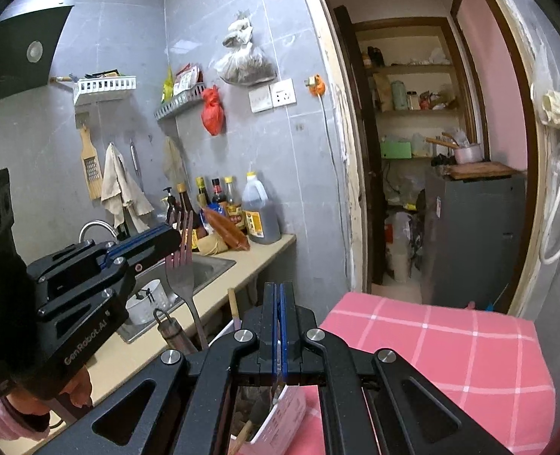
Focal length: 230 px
Query: I want to know how far the white utensil basket at (283, 417) is from the camera. Answer in a sentence.
Result: The range from the camera to the white utensil basket at (283, 417) is 17.8 centimetres.
Query: Quick one: depth of the fork at (181, 274)? Answer in a sentence.
Result: In camera coordinates, the fork at (181, 274) has a depth of 15.2 centimetres.
Query: Does the white bowl at (146, 302) appear deeper in the image than the pink checked cloth at (441, 345)?
Result: Yes.
Query: Determine whether the point at (132, 387) is positioned farther from the camera than the point at (305, 148).
Result: No.
Query: Checking: how far is the point at (384, 94) from my camera right now? Answer in a sentence.
Result: The point at (384, 94) lies at roughly 151.3 centimetres from the camera.
Query: What depth would a depth sensor at the camera report for the point at (275, 379)? Answer in a sentence.
Result: Relative to the camera, the point at (275, 379) sits at a depth of 6.7 centimetres.
Query: Depth of the point at (137, 211) from the viewer? Tell me briefly.
Result: The camera depth at the point at (137, 211) is 78.4 centimetres.
Query: Tell me the distance from the camera to the point at (365, 49). Answer in a sentence.
Result: Measured from the camera, the point at (365, 49) is 144.3 centimetres away.
